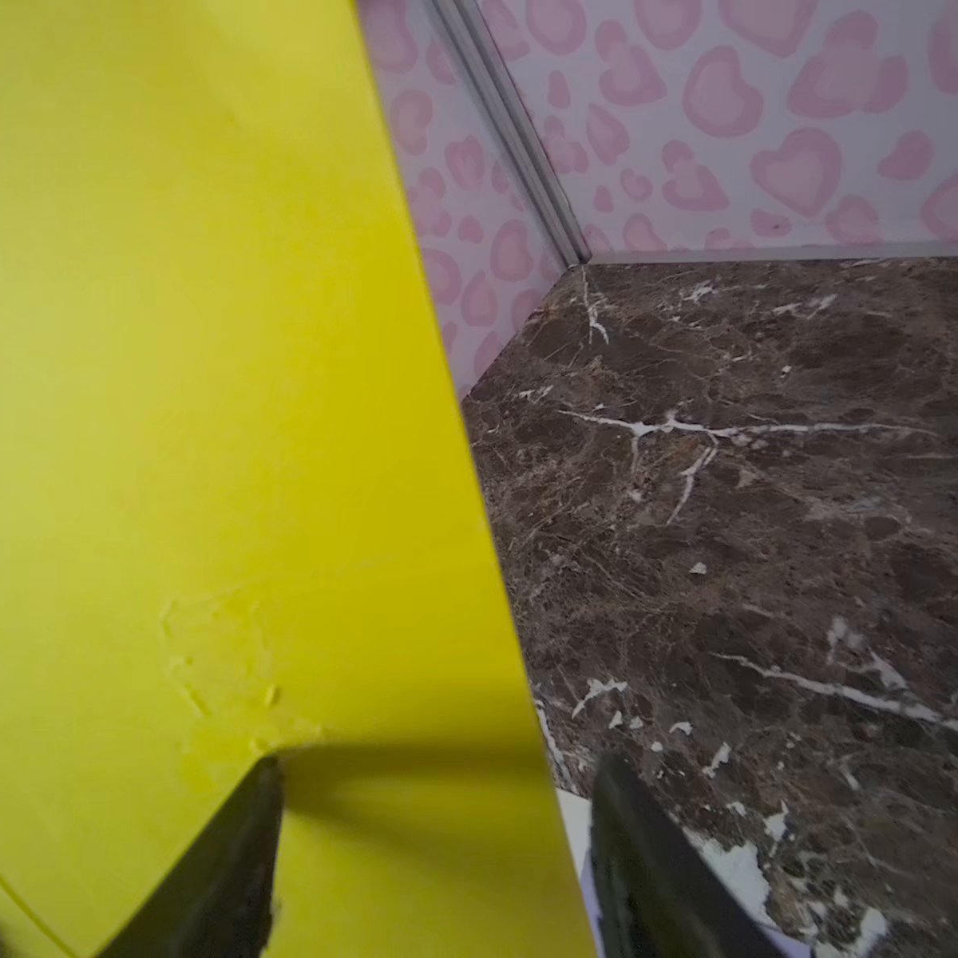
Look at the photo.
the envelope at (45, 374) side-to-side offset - 2 inches left
